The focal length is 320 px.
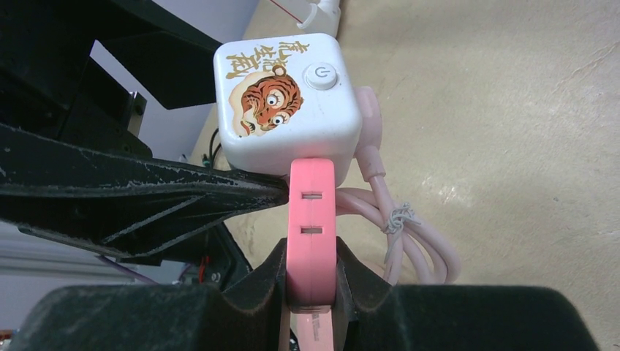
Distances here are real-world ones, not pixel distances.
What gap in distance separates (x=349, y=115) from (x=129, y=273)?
0.740 m

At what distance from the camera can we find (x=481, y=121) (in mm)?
240

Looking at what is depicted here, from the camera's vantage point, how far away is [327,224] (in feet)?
0.356

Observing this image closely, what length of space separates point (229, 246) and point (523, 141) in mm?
380

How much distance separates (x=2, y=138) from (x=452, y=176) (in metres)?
0.251

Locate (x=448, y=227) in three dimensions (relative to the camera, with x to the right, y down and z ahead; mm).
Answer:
(100, 35, 238)

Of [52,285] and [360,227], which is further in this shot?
[52,285]

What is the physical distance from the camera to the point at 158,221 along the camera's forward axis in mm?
139

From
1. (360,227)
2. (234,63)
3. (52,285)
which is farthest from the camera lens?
(52,285)

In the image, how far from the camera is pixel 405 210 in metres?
0.142

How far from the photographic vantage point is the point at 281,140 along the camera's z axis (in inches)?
4.71

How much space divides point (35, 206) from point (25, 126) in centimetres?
3.7

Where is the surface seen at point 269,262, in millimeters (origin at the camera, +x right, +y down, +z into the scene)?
(-15, 26, 100)

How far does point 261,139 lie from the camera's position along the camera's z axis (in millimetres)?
119

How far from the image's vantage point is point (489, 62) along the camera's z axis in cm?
24.8

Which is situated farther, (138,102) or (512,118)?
(512,118)

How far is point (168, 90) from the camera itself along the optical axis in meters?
0.173
